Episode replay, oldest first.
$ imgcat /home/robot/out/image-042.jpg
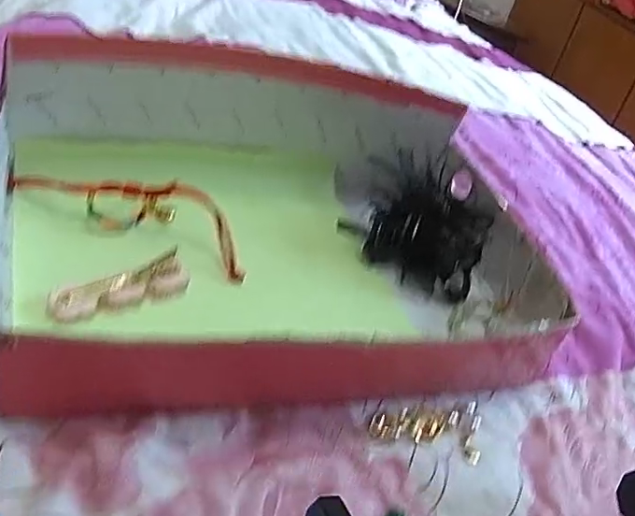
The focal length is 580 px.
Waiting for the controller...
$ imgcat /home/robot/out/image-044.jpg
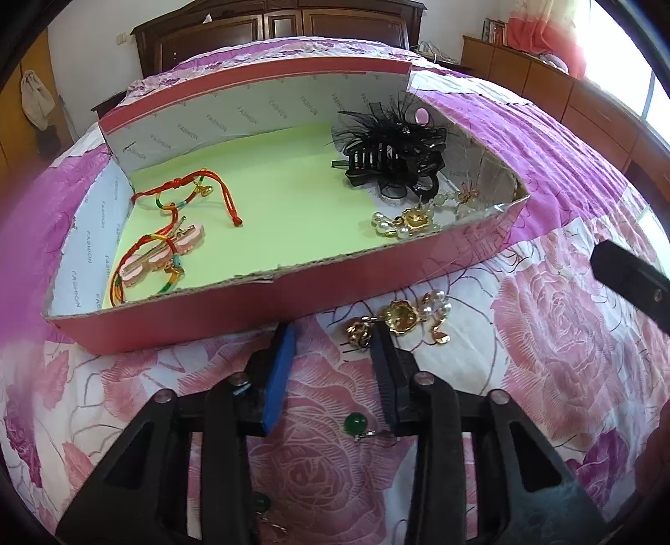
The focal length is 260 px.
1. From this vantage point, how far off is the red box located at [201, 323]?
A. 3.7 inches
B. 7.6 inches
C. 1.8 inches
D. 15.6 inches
A
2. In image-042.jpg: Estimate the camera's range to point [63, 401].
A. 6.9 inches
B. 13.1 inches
A
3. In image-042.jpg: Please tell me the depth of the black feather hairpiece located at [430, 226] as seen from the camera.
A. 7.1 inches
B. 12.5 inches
B
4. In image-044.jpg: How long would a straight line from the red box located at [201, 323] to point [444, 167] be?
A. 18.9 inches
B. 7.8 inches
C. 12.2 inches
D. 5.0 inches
B
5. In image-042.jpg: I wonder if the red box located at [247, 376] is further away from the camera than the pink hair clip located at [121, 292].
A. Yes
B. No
B
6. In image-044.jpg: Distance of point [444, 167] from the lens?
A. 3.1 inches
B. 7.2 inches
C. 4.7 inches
B
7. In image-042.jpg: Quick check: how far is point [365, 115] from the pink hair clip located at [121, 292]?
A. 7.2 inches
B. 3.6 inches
A
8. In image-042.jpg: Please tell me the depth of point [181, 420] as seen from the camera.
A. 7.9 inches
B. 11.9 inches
A
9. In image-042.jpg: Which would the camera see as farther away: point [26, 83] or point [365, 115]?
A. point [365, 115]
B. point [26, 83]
A
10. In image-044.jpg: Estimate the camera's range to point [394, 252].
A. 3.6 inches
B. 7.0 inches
A
